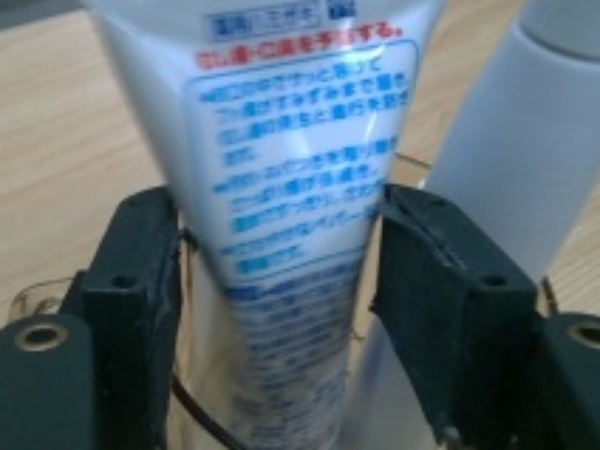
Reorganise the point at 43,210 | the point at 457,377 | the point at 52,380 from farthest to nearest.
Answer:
the point at 43,210
the point at 457,377
the point at 52,380

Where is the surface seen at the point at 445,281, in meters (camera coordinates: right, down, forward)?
(0.018, 0.007, 0.082)

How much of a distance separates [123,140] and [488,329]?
23.4 centimetres

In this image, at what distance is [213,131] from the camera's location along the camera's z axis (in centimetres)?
8.6

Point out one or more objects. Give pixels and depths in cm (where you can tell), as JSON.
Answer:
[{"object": "white toothpaste tube", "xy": [284, 91], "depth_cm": 8.7}, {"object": "white toothbrush handle", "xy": [556, 75]}, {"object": "clear glass", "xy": [213, 428]}]

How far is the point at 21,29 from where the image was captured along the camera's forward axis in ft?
1.069

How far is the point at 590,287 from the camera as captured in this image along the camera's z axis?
10.13 inches

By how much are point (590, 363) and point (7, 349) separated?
0.061 metres

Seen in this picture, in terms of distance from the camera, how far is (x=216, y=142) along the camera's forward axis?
0.285 ft

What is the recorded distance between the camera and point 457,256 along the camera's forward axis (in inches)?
3.23

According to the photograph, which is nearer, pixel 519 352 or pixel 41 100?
pixel 519 352

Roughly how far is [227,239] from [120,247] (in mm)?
18

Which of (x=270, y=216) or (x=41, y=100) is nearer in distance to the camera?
(x=270, y=216)

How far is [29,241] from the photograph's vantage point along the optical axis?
0.235 meters

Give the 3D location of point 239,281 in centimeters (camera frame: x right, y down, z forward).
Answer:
(-1.0, 0.9, 9.7)

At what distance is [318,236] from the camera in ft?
0.319

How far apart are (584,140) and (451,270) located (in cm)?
3.8

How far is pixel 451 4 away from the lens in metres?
0.393
